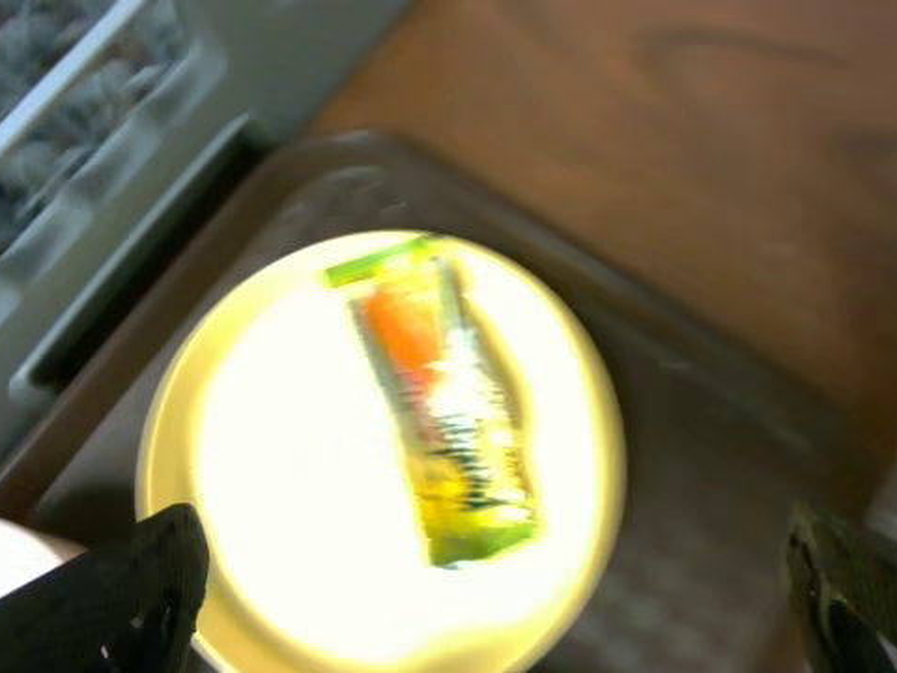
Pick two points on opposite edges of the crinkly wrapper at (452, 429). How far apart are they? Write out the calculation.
True size ≈ 12.8 cm
Endpoints: (388, 251), (496, 551)
Apparent size = √((496 - 388)² + (551 - 251)²) = 319 px
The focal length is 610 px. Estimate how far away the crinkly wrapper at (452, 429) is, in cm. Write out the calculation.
Distance = focal length × true size / apparent size = 610 × 12.8 / 319 = 24.5 cm
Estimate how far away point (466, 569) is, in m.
0.23
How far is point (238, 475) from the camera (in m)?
0.25
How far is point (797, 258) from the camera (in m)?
0.27
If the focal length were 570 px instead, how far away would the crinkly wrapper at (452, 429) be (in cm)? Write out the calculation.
Distance = focal length × true size / apparent size = 570 × 12.8 / 319 = 22.9 cm
